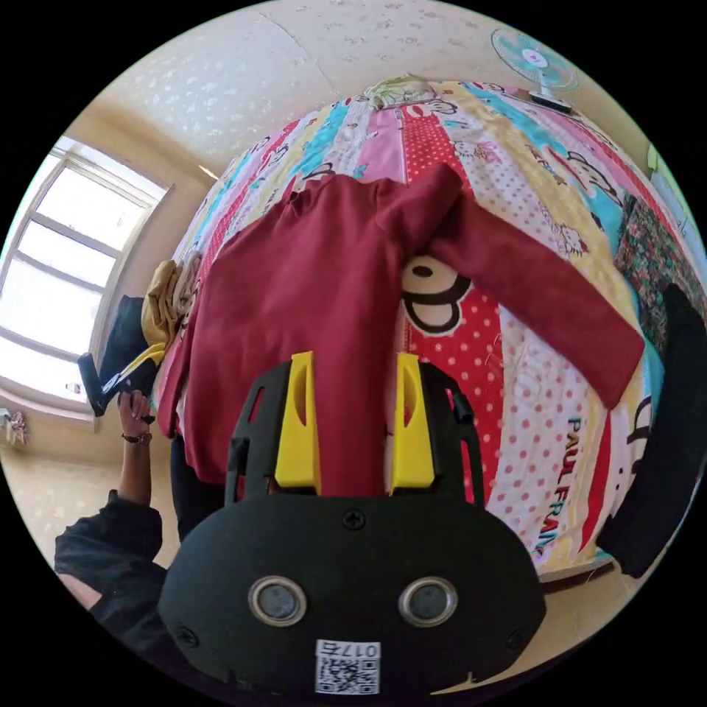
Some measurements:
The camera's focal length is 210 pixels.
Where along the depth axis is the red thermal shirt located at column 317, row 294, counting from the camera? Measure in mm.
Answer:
252 millimetres.
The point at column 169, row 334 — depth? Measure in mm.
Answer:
494 millimetres.
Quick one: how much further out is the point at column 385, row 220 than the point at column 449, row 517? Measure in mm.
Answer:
173 millimetres.
